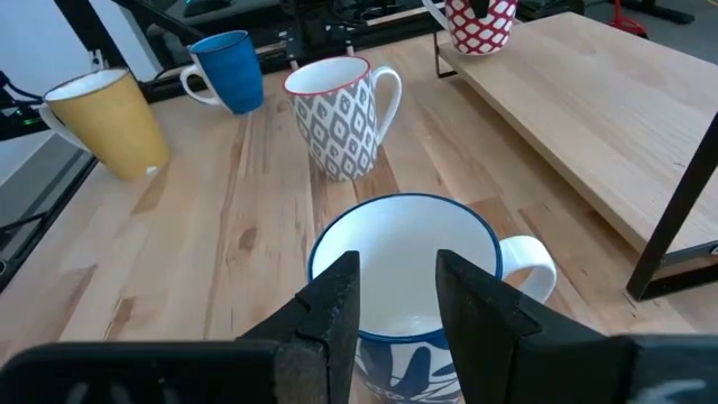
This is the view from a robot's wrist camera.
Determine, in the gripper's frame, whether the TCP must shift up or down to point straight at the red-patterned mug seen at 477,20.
Up.

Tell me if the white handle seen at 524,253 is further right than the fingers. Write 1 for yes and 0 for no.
1

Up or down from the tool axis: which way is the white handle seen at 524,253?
Down.

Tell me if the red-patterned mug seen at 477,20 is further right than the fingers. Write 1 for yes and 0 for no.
1

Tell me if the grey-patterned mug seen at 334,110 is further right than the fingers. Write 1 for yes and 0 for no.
0

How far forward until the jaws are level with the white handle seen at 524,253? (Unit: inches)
1.9 in.

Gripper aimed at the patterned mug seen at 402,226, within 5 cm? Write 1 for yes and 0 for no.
1

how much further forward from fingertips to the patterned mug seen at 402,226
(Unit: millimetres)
80 mm.

